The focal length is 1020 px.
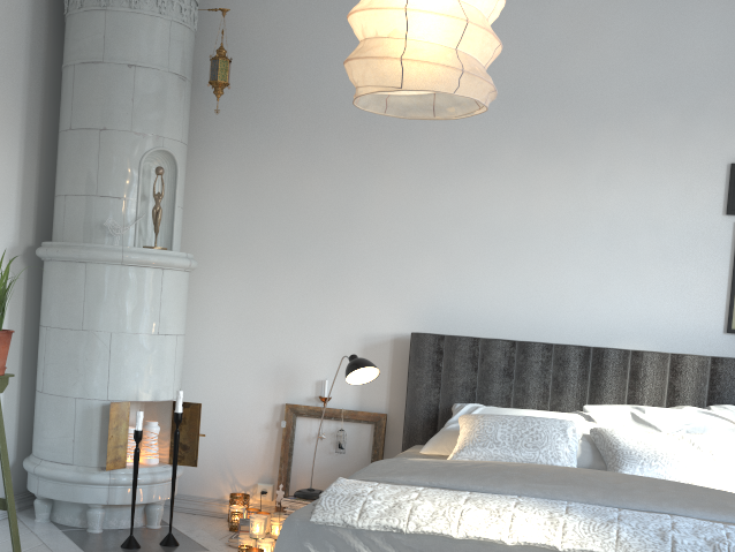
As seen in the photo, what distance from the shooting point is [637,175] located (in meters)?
4.86

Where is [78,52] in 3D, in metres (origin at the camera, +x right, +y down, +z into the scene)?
(-1.34, -1.04, 4.78)

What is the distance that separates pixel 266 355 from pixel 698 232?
2161 mm

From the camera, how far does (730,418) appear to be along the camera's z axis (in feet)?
14.3

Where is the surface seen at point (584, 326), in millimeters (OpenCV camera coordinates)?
(1020, 242, 4877)

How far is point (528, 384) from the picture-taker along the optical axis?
476 cm

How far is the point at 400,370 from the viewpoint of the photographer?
5.07 metres

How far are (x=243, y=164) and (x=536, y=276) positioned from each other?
1.60 m

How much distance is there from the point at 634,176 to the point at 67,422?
2.87 meters

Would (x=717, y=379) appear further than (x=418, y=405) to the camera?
No

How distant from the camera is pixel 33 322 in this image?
5.06 metres

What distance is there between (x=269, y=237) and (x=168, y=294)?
0.69 meters

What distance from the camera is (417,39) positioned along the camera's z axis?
2133mm

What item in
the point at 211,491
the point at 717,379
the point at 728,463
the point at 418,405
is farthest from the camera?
the point at 211,491

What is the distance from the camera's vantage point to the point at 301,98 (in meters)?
5.26

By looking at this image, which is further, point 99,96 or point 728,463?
point 99,96

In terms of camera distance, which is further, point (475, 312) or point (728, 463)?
point (475, 312)

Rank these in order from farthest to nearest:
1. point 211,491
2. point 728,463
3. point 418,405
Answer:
point 211,491
point 418,405
point 728,463

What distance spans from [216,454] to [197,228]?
119 centimetres

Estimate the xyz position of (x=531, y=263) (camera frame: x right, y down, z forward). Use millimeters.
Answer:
(780, -57, 4951)

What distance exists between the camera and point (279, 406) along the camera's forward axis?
5.21 meters

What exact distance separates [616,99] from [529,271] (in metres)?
0.88

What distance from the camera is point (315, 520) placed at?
9.45 ft
